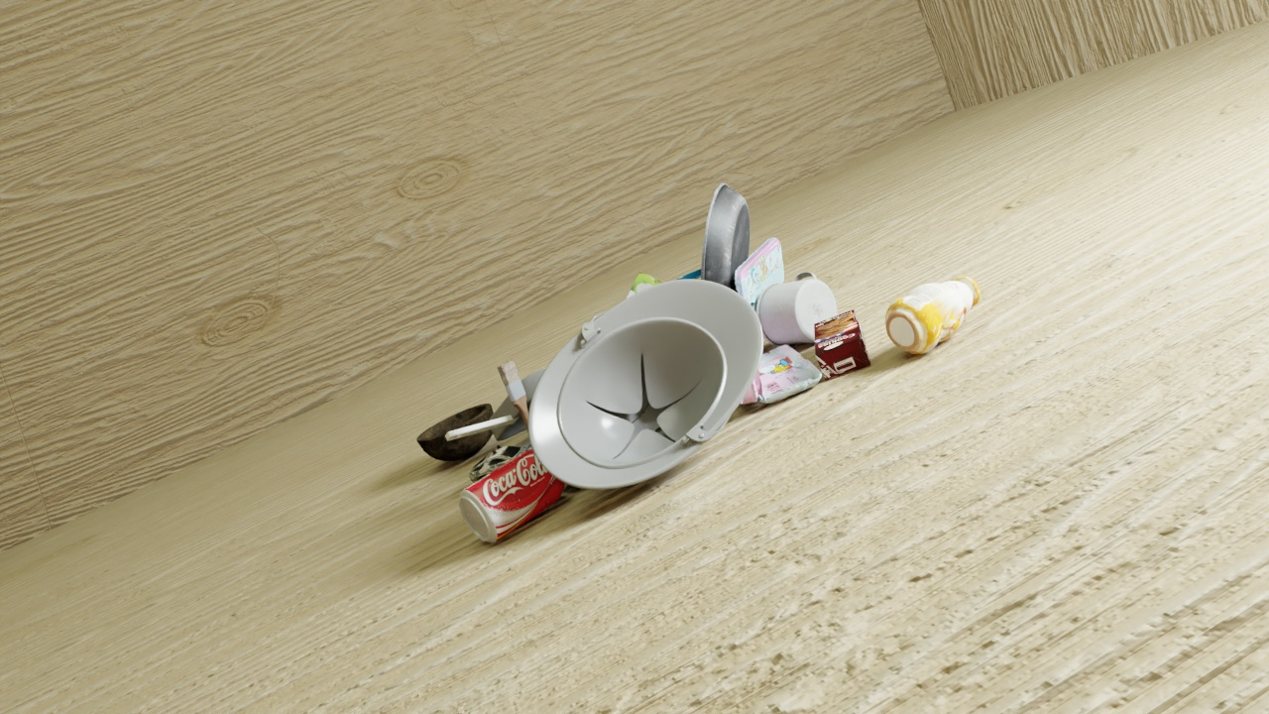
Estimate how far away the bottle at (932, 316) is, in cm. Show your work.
Opposite edges: (890, 339), (977, 284)
Real size: about 10.9 cm
Size in pixels = sqrt((977 - 890)^2 + (339 - 284)^2) = 103 px
Focal length: about 910 px
Distance from the camera = focal length * real size / size in pixels = 910 * 10.9 / 103 = 96.3 cm
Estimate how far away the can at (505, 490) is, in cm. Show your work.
Opposite edges: (467, 524), (548, 471)
Real size: about 10.2 cm
Size in pixels = sqrt((548 - 467)^2 + (524 - 471)^2) = 97 px
Distance from the camera = focal length * real size / size in pixels = 910 * 10.2 / 97 = 95.7 cm
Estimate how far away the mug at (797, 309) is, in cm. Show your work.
Opposite edges: (756, 309), (837, 309)
Real size: about 10.4 cm
Size in pixels = 837 - 756 = 81 px
Distance from the camera = focal length * real size / size in pixels = 910 * 10.4 / 81 = 116.8 cm
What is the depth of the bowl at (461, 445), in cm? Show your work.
Opposite edges: (419, 445), (492, 409)
Real size: about 12.3 cm
Size in pixels = sqrt((492 - 419)^2 + (445 - 409)^2) = 81 px
Distance from the camera = focal length * real size / size in pixels = 910 * 12.3 / 81 = 138.2 cm
